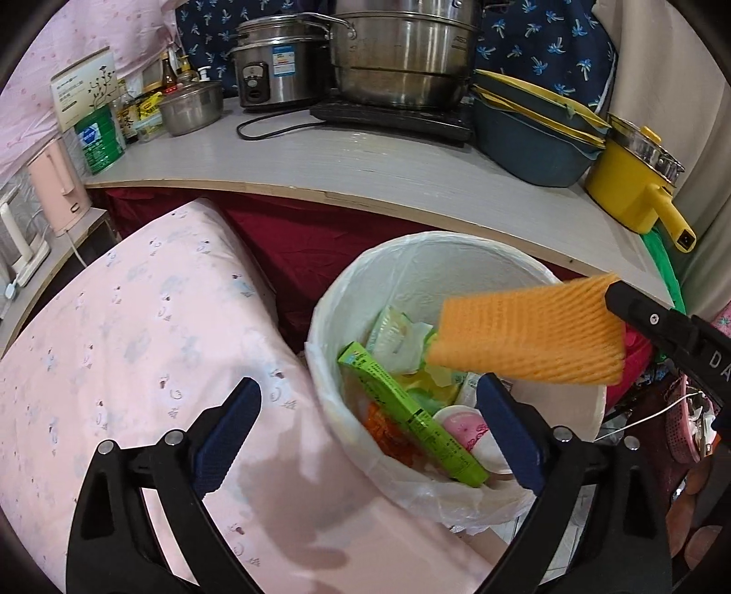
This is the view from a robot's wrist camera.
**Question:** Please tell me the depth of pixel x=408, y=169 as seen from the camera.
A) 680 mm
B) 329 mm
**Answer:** B

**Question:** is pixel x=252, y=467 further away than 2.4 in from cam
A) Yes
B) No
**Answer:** A

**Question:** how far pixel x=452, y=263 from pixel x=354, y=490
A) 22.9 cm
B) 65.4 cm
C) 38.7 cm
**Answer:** A

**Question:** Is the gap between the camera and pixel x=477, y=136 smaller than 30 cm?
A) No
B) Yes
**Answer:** A

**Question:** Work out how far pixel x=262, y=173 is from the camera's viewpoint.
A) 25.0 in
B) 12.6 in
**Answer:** B

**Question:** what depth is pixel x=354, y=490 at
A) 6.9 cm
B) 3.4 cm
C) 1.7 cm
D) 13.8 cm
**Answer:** D

